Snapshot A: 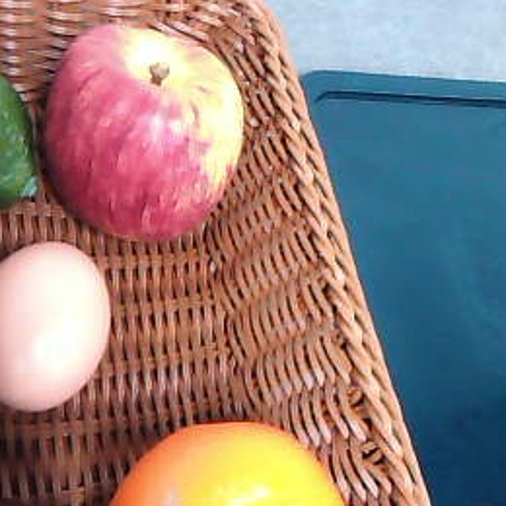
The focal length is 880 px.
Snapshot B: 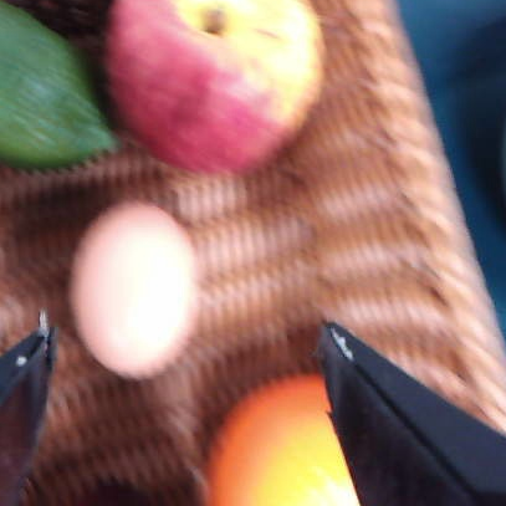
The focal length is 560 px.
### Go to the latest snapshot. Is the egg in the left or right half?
left

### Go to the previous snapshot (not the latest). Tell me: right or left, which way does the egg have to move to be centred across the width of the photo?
right

